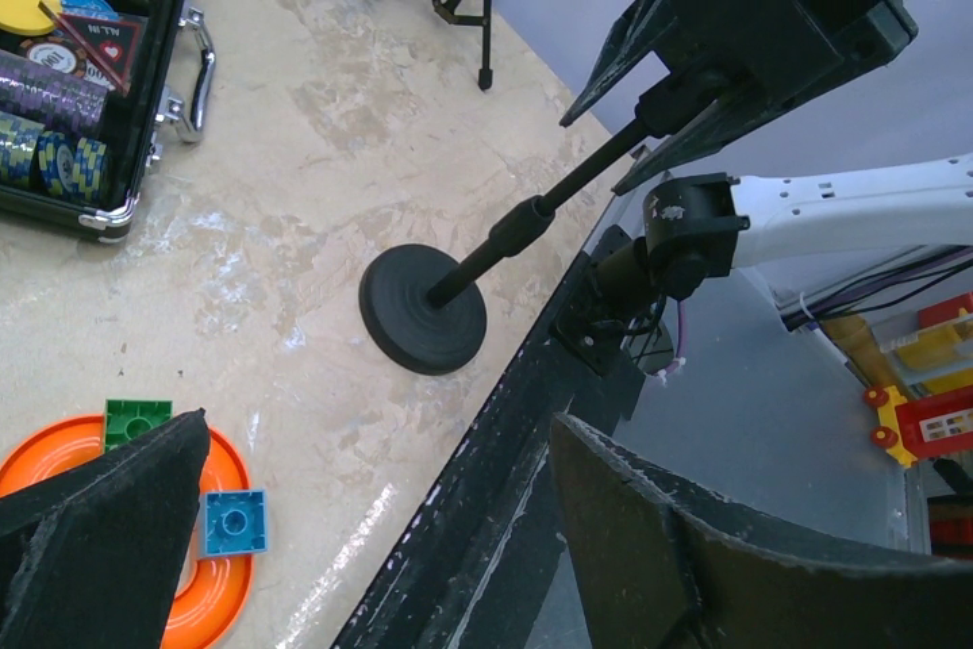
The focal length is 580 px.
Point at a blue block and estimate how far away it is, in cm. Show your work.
Pixel: (234, 519)
Edge pixels: (228, 491), (234, 554)
Span in the image = sqrt((234 - 228)**2 + (554 - 491)**2) = 63 px
Actual span ~ 3.2 cm
Distance = focal length * actual span / span in the image = 580 * 3.2 / 63 = 29.5 cm
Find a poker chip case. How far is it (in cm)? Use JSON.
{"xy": [91, 208], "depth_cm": 32.7}
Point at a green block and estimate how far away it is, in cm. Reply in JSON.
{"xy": [127, 415], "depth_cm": 29.8}
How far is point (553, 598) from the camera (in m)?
0.413
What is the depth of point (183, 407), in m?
0.345
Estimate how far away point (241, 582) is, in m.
0.314
